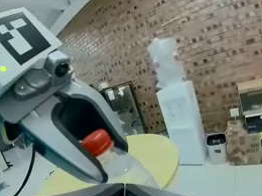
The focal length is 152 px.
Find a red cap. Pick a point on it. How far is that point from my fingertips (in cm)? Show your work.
Where the fingertips would meet: pixel (118, 175), depth: about 10.7 cm
Red cap: pixel (97, 142), depth: about 14.5 cm
Forward = object depth - fingertip depth = 14.5 - 10.7 = 3.8 cm
Right of the fingertips: about -2.3 cm
Down from the fingertips: about -1.5 cm
Distance = sqrt(forward^2 + right^2 + down^2) = sqrt(3.8^2 + (-2.3)^2 + (-1.5)^2) = 4.7 cm
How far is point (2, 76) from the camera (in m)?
0.102
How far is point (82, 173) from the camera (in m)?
0.129
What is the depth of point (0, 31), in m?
0.110
